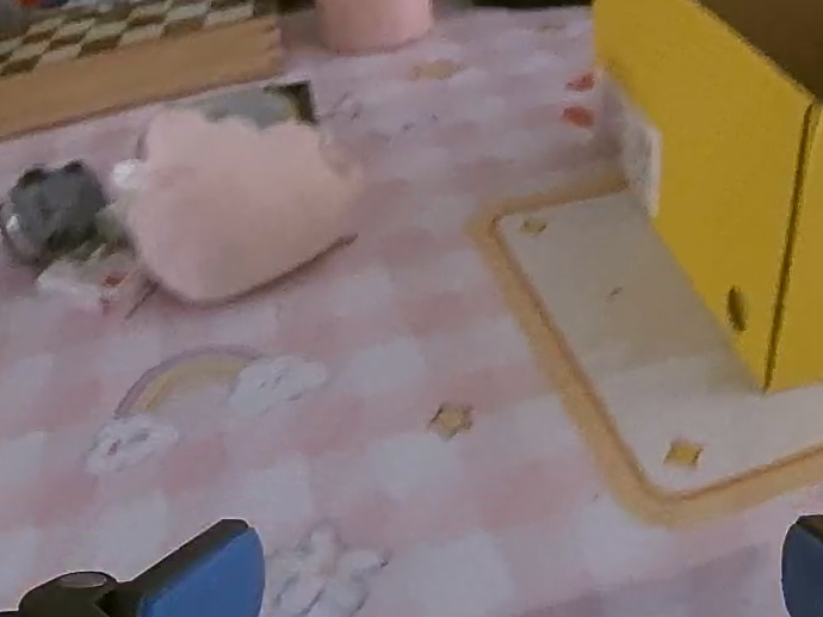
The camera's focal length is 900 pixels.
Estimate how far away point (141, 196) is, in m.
0.34
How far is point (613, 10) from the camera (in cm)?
41.6
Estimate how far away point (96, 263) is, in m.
0.39
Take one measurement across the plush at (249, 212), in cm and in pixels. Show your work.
Actual span ≈ 7.6 cm
Opposite edges: (206, 118), (278, 276)
Span in the image = √((278 - 206)² + (276 - 118)²) = 174 px
